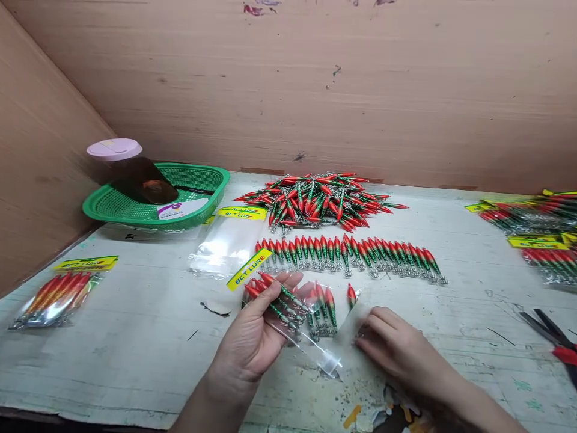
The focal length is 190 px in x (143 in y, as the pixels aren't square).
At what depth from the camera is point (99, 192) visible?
1.471 feet

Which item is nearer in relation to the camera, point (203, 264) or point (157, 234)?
point (203, 264)

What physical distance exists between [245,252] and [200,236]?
0.125m

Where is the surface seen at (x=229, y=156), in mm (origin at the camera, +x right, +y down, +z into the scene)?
(-154, -208, 501)

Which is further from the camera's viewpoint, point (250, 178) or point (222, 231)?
point (250, 178)

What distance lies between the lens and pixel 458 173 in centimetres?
46.1

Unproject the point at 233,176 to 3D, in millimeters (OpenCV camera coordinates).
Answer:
(-163, -159, 572)

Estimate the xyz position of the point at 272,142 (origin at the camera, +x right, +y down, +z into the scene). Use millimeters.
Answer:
(-37, -230, 448)

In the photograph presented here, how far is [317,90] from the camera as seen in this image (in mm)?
335

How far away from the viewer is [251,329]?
0.207 meters

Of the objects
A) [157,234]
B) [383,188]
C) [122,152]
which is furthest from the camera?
[383,188]

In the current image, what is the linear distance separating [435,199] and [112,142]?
0.806 metres

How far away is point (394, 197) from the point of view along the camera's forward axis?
533 millimetres

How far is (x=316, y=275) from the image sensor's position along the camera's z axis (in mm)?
370

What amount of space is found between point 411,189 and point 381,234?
23.6cm

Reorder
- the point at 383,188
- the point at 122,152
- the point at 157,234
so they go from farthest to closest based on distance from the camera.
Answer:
the point at 383,188
the point at 157,234
the point at 122,152

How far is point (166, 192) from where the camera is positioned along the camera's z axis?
0.517m

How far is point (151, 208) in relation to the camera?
527 mm

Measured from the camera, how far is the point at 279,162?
496mm

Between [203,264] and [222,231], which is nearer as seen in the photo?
[203,264]

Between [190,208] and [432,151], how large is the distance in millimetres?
594

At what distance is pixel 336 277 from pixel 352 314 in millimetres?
83

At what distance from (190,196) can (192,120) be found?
25.1 centimetres
